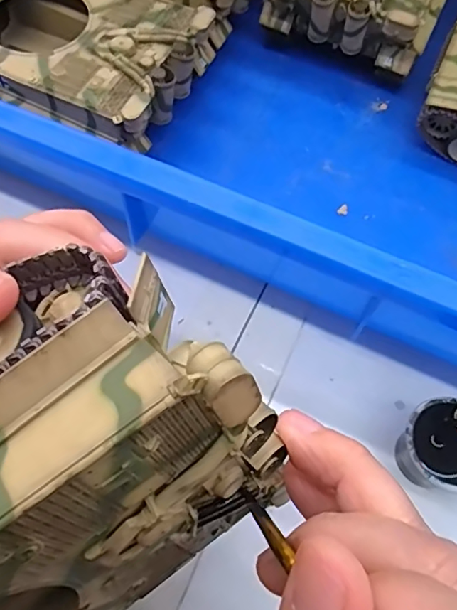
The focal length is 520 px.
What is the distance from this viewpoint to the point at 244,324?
0.901 ft

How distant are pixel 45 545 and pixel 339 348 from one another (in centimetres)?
19.2

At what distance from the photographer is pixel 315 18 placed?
0.30 m

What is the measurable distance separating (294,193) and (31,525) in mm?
243

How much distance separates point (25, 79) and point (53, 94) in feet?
0.06

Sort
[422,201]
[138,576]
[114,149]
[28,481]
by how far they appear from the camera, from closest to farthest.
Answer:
[28,481] < [138,576] < [114,149] < [422,201]

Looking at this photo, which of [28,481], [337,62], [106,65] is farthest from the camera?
[337,62]

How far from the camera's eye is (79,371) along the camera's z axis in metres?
0.10

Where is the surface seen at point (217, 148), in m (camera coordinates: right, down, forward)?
(-0.006, -0.094, 0.311)

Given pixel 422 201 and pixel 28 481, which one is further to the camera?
pixel 422 201

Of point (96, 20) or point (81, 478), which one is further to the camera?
point (96, 20)

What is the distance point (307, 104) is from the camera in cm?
33.2

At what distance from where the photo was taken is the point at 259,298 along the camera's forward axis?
282 mm

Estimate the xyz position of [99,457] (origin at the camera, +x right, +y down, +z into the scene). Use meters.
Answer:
(-0.023, 0.027, 0.095)

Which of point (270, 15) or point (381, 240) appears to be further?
point (270, 15)

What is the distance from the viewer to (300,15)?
1.050ft

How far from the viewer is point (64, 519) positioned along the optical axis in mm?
104

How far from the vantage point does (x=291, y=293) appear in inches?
11.10

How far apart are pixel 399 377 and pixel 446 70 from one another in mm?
180

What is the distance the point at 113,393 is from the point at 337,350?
0.19 metres

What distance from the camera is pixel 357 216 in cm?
29.8

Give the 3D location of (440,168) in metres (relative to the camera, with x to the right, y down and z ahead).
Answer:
(0.129, -0.083, 0.313)

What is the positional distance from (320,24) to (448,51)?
3.03 inches
